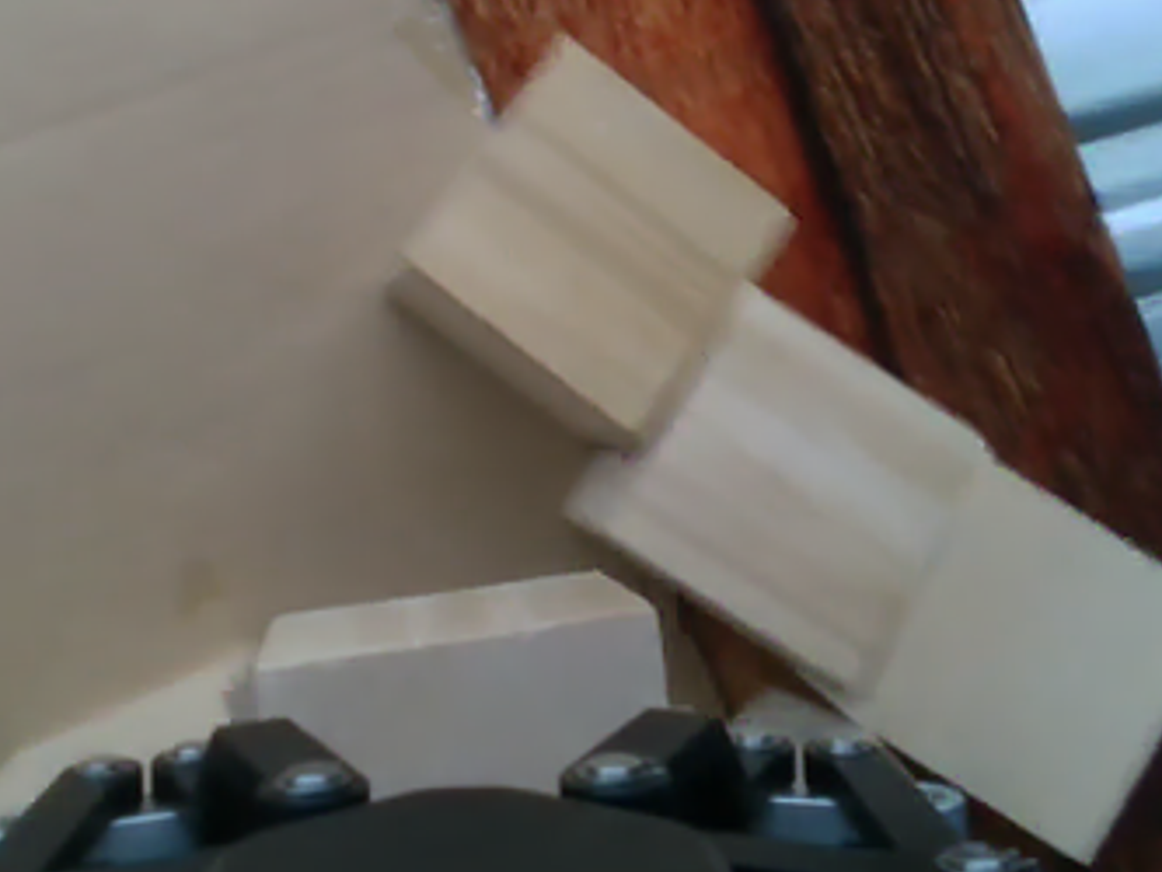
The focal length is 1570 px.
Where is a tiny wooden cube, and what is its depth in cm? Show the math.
Location: (587, 249)
Opposite edges: (473, 162), (709, 336)
Apparent size = √((709 - 473)² + (336 - 162)²) = 293 px
Physical size ≈ 6.0 cm
Distance = focal length · physical size / apparent size = 1570 · 6.0 / 293 = 32.2 cm
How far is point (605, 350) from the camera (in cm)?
31.9
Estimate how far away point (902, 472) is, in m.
0.323
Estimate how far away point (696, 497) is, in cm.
31.9
